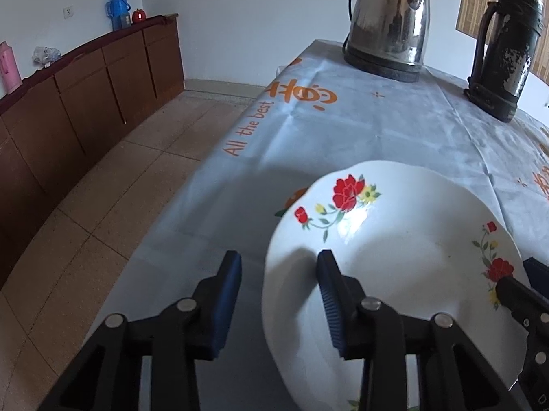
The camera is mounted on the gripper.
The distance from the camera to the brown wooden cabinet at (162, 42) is 159.7 cm.
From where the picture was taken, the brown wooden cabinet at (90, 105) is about 121.0 cm away.
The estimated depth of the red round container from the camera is 138.1 cm.
